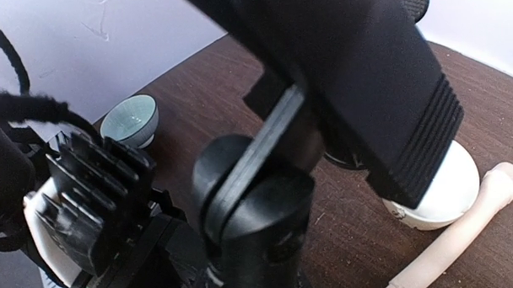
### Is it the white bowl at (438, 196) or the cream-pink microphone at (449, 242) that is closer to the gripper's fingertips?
The cream-pink microphone.

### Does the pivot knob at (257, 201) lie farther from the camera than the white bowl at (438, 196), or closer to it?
Closer.

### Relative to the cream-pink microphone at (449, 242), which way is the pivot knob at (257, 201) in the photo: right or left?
Left.

